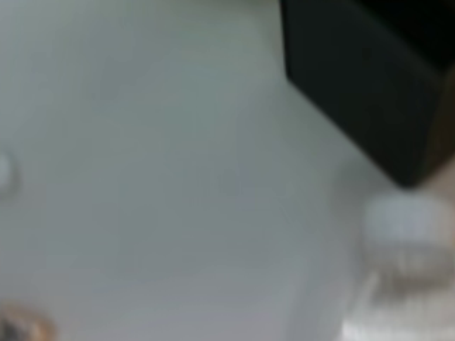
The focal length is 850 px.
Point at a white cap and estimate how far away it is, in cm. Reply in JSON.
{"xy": [399, 219], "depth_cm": 29.2}
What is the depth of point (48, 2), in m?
0.394
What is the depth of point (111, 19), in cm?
38.5
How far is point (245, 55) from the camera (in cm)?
36.7
